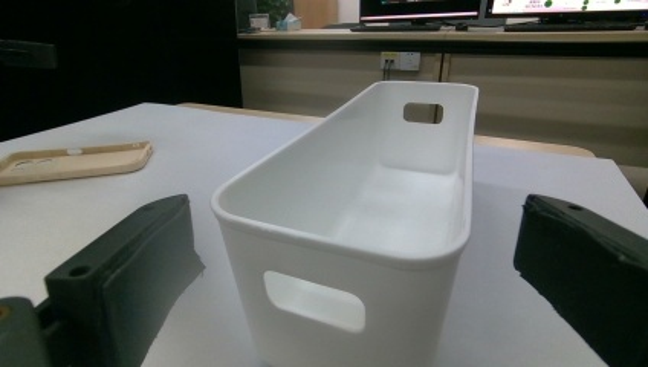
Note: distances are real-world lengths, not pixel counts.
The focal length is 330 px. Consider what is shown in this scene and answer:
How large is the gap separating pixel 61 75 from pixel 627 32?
6.557 feet

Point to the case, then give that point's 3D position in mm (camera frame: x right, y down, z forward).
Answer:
(72,162), at (-323, -26, 425)

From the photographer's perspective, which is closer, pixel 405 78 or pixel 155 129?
pixel 155 129

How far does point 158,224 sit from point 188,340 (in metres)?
0.14

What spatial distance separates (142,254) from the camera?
0.07m

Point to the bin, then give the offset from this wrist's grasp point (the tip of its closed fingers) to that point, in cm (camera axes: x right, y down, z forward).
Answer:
[359,191], offset (2.6, 0.2, 20.9)

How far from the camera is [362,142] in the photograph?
12.49 inches

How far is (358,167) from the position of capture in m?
0.32

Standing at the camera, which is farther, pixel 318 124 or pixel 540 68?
pixel 540 68

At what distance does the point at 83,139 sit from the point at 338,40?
0.94m

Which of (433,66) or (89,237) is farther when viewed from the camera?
(433,66)

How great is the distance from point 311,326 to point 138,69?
1.74 meters

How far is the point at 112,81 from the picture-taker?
144.5cm

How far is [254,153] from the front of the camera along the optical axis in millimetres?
426

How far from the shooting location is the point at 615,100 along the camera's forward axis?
4.040 ft

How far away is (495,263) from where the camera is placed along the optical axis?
0.783ft

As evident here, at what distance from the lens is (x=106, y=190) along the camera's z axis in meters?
0.35

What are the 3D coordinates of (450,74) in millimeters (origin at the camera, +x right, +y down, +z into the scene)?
(546, -468, 1427)

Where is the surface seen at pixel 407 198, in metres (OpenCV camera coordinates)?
(0.079, 0.014, 0.312)
